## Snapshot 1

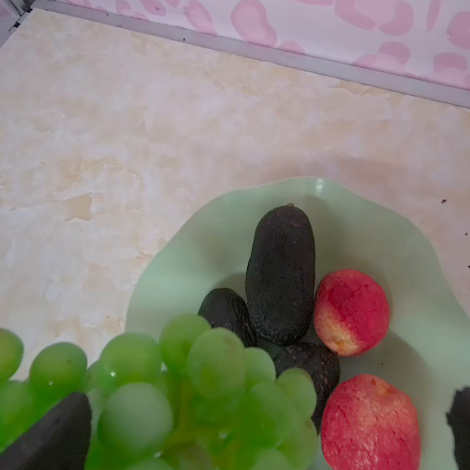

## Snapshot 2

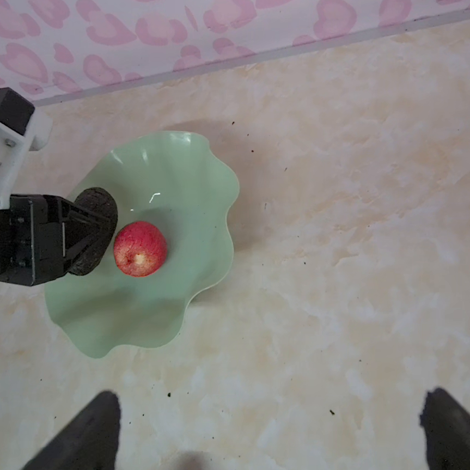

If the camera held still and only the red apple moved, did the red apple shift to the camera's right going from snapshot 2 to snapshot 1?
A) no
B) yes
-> B
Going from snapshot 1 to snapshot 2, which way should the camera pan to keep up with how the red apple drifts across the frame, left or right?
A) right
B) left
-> B
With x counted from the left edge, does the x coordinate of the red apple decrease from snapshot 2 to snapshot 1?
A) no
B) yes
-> A
